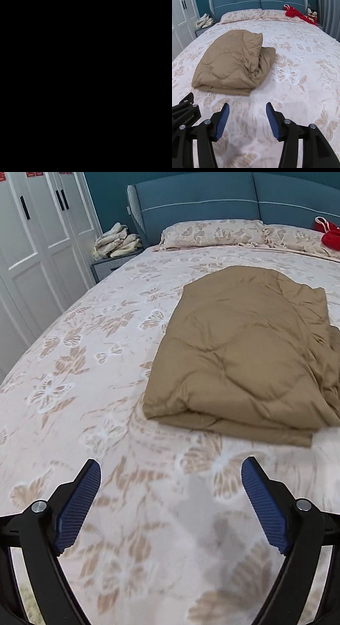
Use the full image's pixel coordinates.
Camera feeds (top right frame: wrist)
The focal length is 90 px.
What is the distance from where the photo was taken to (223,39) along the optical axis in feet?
1.10

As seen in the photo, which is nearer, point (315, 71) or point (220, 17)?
point (315, 71)

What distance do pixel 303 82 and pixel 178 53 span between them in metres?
1.70

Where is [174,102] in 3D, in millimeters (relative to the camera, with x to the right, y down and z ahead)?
(-354, 89, 263)

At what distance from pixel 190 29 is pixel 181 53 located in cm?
121.7

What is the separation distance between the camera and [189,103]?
0.11 meters

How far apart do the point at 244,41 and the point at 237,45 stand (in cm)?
4.0

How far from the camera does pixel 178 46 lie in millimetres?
979

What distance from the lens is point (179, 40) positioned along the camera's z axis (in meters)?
0.98

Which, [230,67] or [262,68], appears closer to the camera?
[230,67]

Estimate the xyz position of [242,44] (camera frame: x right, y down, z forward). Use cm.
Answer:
(-4.7, -15.0, 31.6)

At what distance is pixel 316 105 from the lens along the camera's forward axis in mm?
245

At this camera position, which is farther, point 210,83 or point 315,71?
point 315,71

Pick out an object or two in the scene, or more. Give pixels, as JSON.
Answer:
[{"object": "headboard", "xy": [259, 1]}]

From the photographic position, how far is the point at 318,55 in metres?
0.43

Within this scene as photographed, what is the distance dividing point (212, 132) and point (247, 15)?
144.4 centimetres

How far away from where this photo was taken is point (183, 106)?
0.10 meters

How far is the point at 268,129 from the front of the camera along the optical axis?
0.22m
